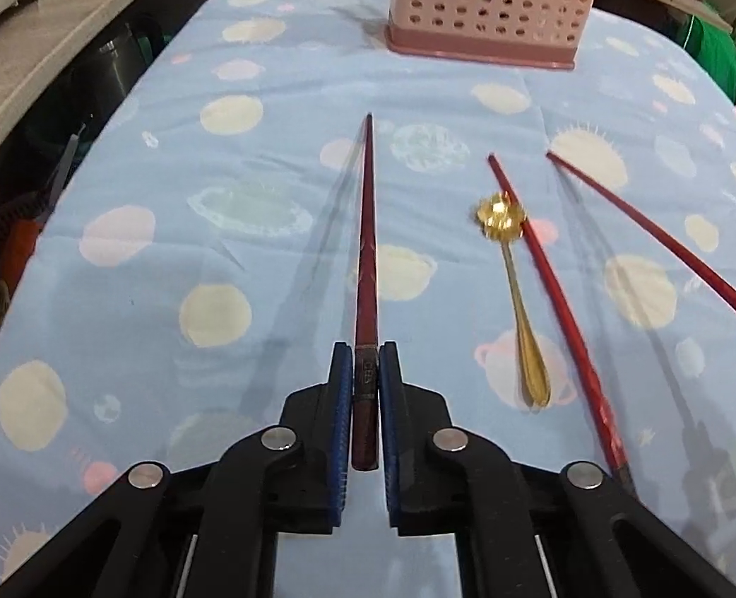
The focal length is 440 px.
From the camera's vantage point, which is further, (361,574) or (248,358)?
(248,358)

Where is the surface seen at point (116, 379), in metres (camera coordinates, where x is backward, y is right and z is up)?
(-0.175, -0.115, -0.041)

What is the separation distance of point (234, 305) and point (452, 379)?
0.11 m

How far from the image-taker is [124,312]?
192 mm

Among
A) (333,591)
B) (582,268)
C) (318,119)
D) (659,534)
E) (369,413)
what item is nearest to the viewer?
(659,534)

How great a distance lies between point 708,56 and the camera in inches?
28.10

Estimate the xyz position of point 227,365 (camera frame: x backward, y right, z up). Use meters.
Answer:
(-0.185, -0.062, -0.030)

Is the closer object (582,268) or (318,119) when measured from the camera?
(582,268)

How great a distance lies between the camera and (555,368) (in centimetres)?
19.3

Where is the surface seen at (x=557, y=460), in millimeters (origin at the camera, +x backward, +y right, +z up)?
(-170, 83, -74)

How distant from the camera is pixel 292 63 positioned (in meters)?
0.31

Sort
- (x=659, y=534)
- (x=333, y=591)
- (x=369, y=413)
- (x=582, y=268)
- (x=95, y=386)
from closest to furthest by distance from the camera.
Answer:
(x=659, y=534), (x=369, y=413), (x=333, y=591), (x=95, y=386), (x=582, y=268)

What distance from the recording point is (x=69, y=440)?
15.7cm

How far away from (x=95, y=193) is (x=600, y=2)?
3.318ft

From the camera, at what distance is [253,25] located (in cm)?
34.8

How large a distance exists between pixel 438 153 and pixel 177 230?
16.5cm

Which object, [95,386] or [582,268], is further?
[582,268]

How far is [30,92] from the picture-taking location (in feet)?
0.64

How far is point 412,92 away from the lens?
29.5 centimetres

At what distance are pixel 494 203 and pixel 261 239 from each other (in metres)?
0.13

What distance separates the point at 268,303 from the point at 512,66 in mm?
300

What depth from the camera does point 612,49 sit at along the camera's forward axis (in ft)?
1.27

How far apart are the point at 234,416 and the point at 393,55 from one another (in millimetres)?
306
